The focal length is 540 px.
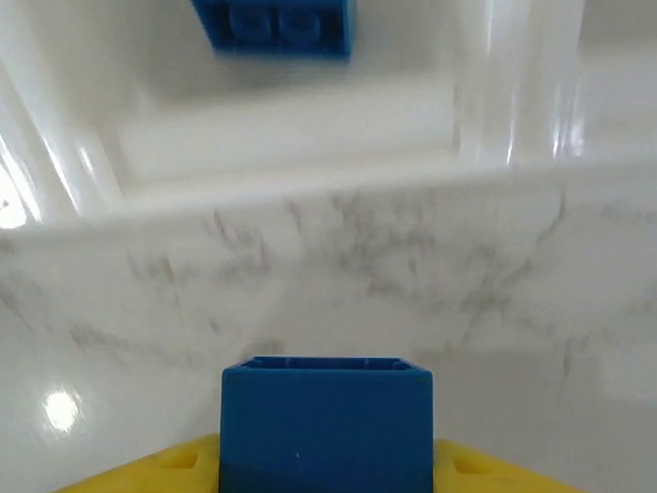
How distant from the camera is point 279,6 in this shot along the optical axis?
0.16 meters

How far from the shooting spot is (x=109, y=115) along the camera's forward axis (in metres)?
0.14

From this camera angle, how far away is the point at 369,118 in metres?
0.13

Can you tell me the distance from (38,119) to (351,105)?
75 millimetres

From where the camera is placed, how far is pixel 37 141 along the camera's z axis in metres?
0.13

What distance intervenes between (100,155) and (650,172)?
0.16 m

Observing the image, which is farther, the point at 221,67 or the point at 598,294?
the point at 221,67

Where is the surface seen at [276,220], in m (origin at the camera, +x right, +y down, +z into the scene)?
(-0.017, -0.008, 0.175)

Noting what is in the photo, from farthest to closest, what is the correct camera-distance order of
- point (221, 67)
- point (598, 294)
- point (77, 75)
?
1. point (221, 67)
2. point (598, 294)
3. point (77, 75)

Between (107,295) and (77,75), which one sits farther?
(107,295)

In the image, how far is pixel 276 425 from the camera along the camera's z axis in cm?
8.4

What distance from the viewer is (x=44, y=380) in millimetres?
169

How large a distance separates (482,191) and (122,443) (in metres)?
0.14

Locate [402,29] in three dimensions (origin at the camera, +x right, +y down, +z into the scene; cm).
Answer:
(2.5, -7.4, 18.4)

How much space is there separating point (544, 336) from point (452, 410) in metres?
0.04

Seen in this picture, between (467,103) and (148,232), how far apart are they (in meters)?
0.11

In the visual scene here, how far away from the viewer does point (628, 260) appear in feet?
0.53

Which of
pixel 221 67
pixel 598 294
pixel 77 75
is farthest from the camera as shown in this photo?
pixel 221 67

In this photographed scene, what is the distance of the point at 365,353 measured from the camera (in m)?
0.16

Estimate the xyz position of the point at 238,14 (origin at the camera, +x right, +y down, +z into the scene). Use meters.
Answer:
(-0.028, -0.071, 0.165)

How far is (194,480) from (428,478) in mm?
33

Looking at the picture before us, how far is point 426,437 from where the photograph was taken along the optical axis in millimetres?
82

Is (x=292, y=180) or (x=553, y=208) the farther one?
(x=553, y=208)
